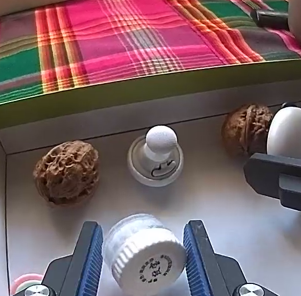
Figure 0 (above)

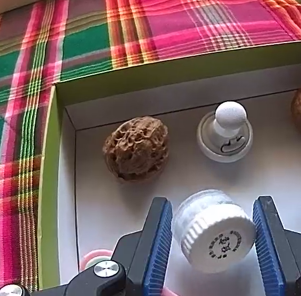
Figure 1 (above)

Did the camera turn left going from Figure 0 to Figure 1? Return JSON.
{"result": "yes"}

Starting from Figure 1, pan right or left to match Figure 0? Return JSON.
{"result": "right"}

